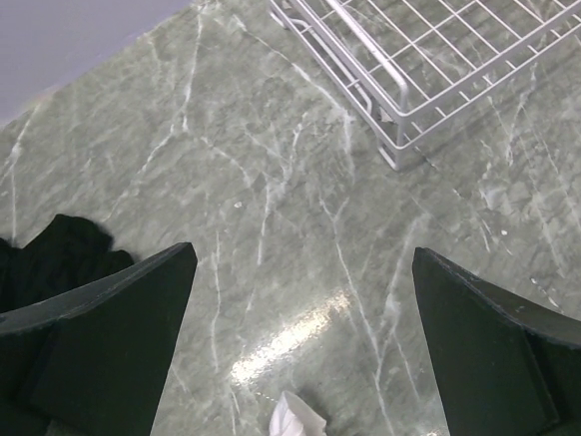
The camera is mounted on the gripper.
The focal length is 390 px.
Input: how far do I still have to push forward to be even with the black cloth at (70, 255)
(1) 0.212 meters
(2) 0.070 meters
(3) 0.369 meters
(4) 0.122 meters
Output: 4
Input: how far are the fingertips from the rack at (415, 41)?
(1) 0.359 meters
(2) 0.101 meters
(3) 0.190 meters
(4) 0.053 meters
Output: 1
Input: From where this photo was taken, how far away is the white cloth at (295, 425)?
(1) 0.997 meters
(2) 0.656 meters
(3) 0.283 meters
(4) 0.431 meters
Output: 3
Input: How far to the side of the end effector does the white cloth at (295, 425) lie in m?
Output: left 0.010 meters
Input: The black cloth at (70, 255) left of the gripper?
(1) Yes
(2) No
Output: 1
